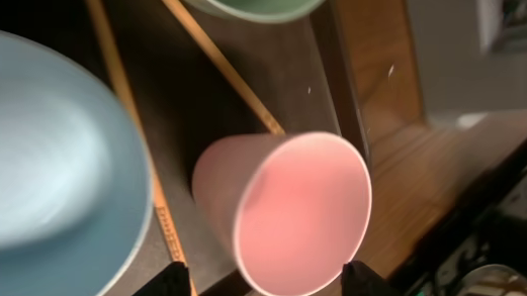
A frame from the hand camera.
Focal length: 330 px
According to the wrist camera, the light blue bowl located at <14, 289> sits relative to the claw's center line at 1.7 inches down.
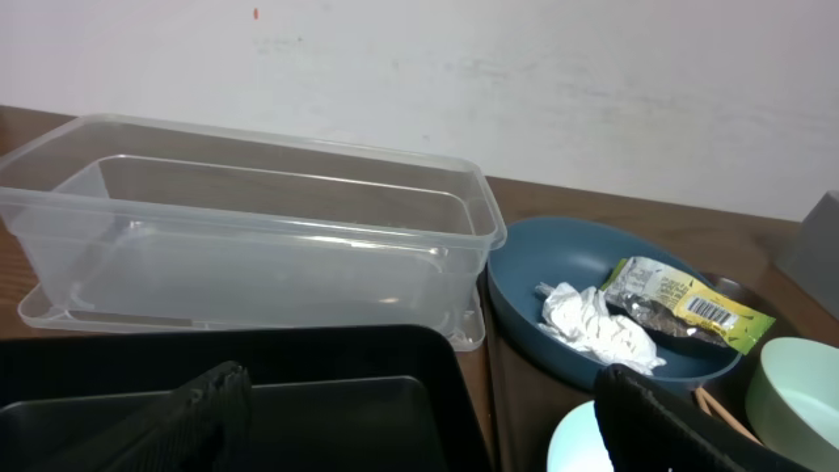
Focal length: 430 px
According to the wrist camera, the black tray located at <362, 407> sits relative to the claw's center line at 5.6 inches down.
